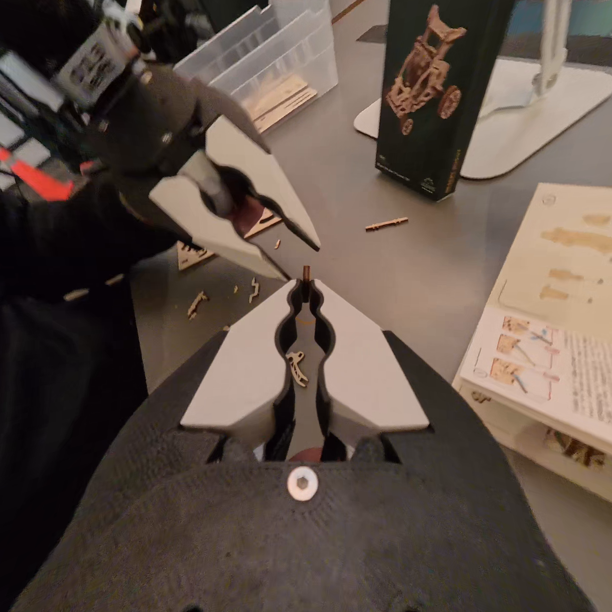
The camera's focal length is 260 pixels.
What's the distance from my viewpoint to pixel 300,168? Tell me briefly. -> 36.3 cm.
Compare the depth of pixel 97,317 and pixel 517,245; which is closer to the camera? Answer in a sentence. -> Pixel 517,245 is closer to the camera.
How far would I have to move to get from pixel 397,69 to pixel 576,295 in a straight line? Tell me briefly. -> Approximately 22.2 cm.
what is distance of pixel 397,441 to the camera
Tell me briefly. -> Maybe 6.0 cm.
From where this photo was taken, how far away is pixel 397,69? Tell me briefly. -> Looks like 21.6 cm.
What is the distance between the camera and pixel 576,295? Answer in a sentence. -> It's about 16.5 cm away.
